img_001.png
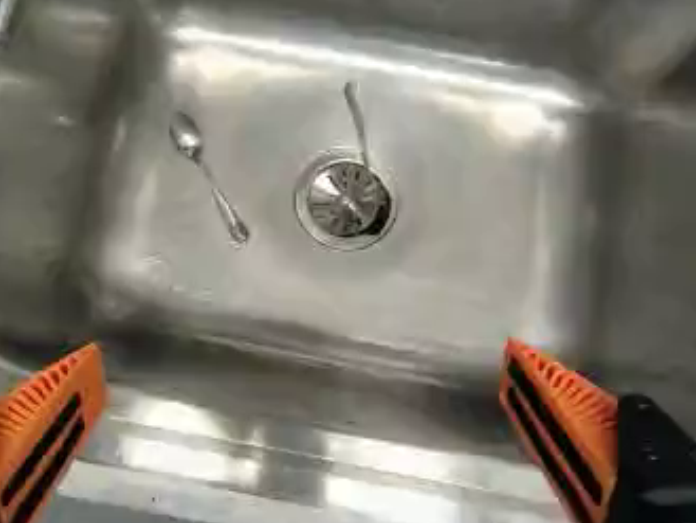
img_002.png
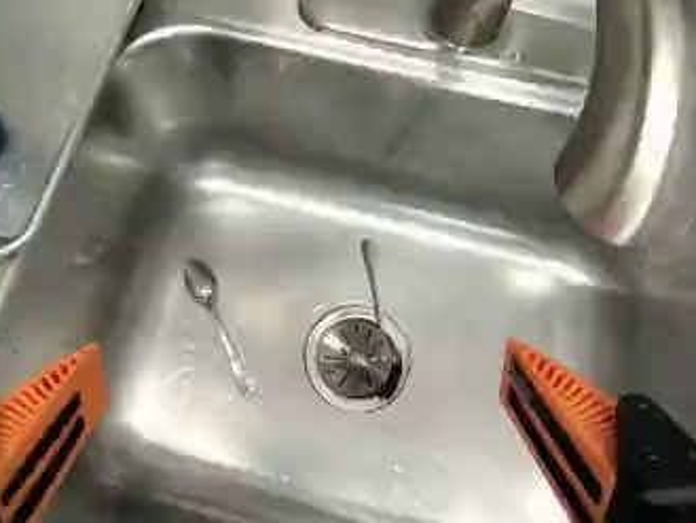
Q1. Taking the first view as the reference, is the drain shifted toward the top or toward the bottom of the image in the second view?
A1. toward the bottom

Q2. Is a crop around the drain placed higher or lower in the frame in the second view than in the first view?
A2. lower

